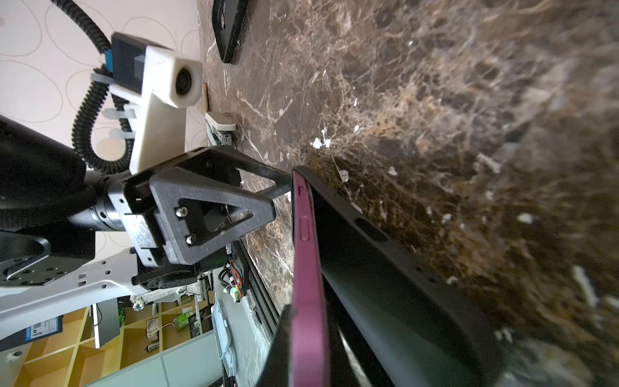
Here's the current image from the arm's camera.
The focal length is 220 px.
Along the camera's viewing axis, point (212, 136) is 36.1 centimeters out.
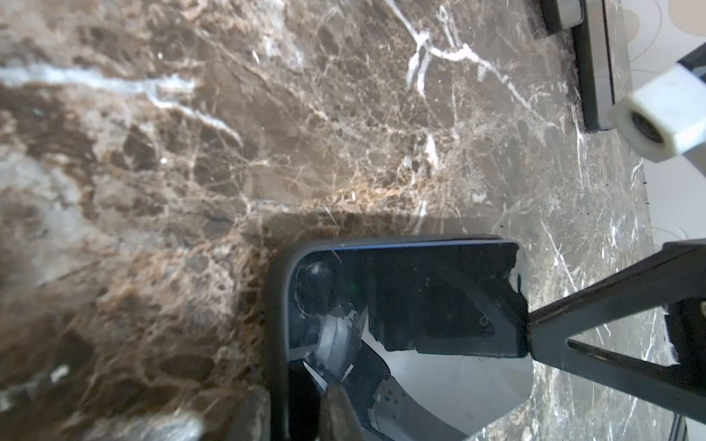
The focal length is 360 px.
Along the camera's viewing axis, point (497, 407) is 18.3 centimeters out.
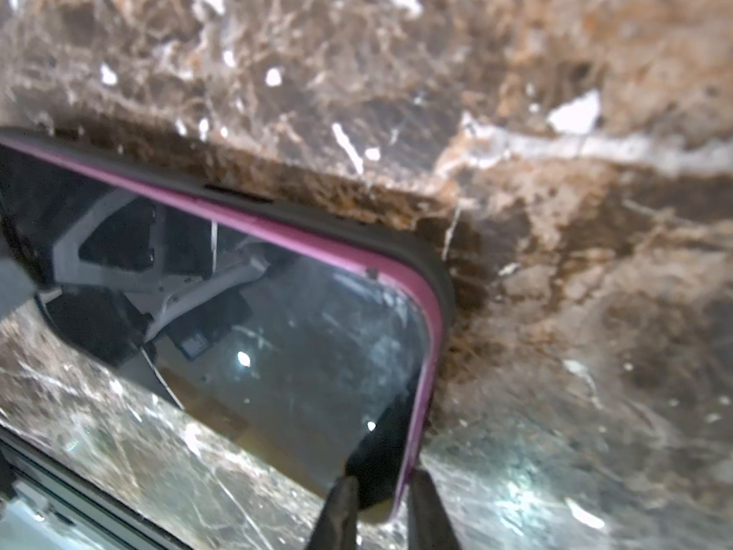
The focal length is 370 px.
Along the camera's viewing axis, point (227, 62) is 8.3 centimeters out.
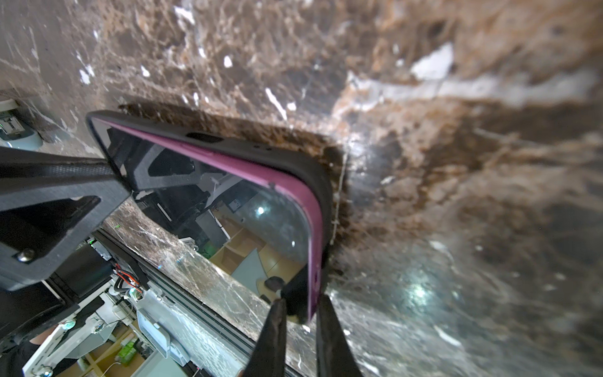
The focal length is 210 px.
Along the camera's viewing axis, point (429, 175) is 5.4 centimeters out.
